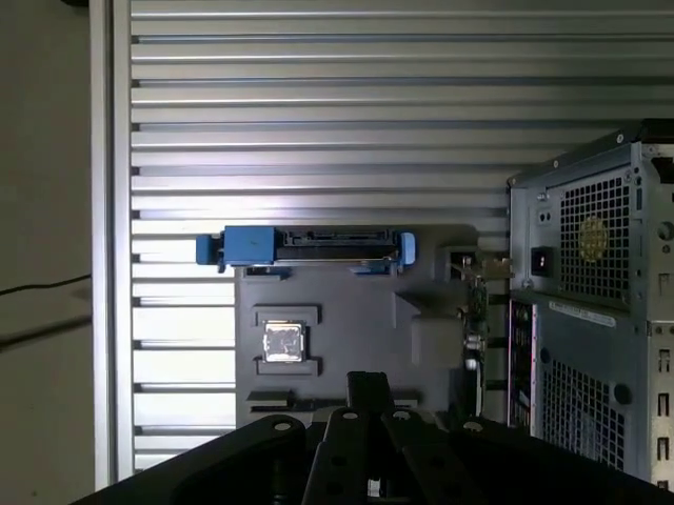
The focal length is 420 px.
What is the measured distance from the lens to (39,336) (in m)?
1.19

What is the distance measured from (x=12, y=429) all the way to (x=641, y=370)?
1545mm

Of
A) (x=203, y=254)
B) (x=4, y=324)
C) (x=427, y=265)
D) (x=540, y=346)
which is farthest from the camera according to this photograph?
(x=4, y=324)

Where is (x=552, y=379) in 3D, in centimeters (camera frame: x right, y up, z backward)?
(15.3, -8.8, -29.5)

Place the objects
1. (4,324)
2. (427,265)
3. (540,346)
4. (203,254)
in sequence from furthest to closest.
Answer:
1. (4,324)
2. (427,265)
3. (540,346)
4. (203,254)

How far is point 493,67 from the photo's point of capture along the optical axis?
37.3 centimetres

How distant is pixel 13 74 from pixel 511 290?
147.4cm

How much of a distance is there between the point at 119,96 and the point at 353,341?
0.31 metres

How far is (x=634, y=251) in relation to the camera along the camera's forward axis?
0.22 metres

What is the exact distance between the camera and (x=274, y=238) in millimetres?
220

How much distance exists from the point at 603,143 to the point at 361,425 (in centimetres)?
22.3

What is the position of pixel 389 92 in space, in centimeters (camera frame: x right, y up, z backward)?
(4.6, 14.9, -37.4)

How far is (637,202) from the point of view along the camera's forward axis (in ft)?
0.69

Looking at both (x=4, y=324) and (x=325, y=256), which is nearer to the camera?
(x=325, y=256)

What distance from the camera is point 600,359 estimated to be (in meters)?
0.24

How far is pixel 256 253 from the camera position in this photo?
21.7 cm

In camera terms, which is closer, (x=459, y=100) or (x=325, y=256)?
(x=325, y=256)

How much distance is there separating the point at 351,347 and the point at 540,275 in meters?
0.17

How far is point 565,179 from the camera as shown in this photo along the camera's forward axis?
0.30 metres

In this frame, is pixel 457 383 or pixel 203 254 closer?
pixel 203 254

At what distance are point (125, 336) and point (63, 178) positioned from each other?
1.05m

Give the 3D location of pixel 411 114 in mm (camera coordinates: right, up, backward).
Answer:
(66, 129, -374)

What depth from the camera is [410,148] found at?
375 mm
